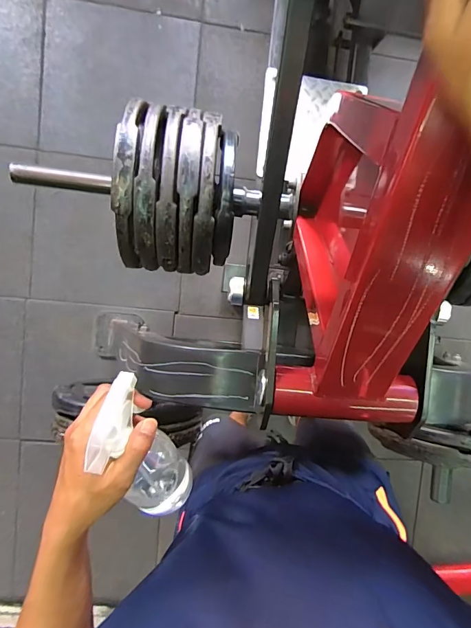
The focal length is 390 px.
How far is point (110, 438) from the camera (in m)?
0.382
